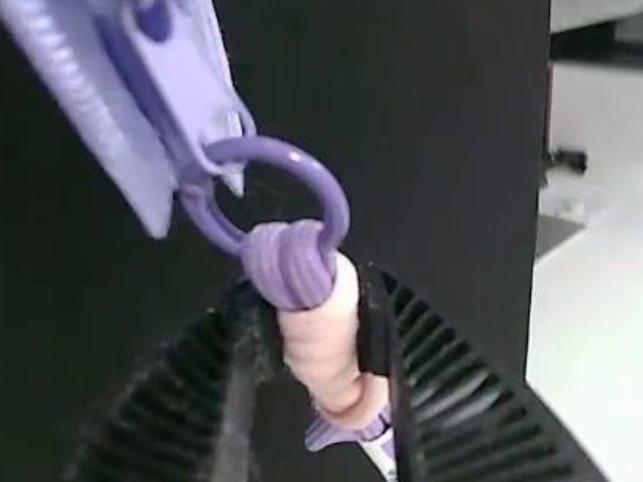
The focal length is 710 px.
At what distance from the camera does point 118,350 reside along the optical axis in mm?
302

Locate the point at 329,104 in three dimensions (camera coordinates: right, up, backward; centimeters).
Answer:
(0.4, 7.2, -37.0)

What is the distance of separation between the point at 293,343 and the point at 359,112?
279 mm

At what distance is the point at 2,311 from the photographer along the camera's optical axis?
0.870ft

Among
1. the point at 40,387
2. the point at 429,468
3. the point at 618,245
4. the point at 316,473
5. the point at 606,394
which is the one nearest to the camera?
the point at 429,468

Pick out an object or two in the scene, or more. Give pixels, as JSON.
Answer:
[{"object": "zip slider", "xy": [167, 71]}, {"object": "cord", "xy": [291, 261]}]

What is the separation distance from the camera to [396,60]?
0.401m

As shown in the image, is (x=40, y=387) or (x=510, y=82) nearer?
(x=40, y=387)

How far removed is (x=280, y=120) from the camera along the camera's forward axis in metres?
0.348

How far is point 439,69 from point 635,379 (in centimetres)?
85.8

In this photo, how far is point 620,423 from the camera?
39.89 inches

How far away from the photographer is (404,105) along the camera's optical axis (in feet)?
1.358

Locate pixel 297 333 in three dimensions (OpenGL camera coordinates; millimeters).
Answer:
(-4, -16, -122)

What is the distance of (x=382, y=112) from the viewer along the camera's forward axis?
401 millimetres

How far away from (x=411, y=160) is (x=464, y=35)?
0.092 m

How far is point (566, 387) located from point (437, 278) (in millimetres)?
728

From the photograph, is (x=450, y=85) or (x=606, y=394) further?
(x=606, y=394)

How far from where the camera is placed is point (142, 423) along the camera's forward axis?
0.099m
